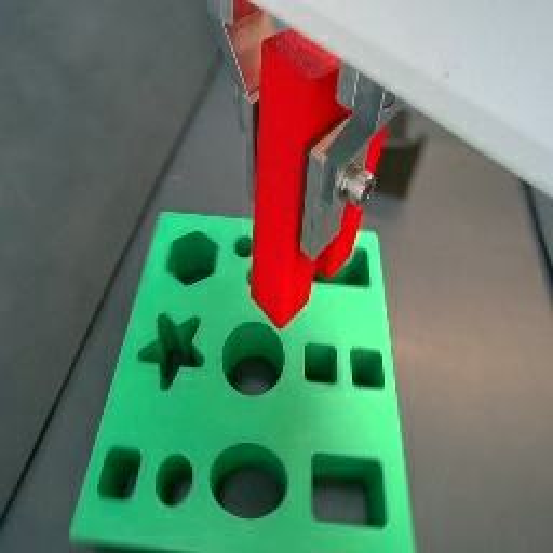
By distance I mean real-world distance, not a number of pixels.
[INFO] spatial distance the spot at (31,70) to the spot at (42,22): 5.1 centimetres
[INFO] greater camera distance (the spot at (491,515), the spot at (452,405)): The spot at (452,405)
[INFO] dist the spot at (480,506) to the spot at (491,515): 0.8 centimetres
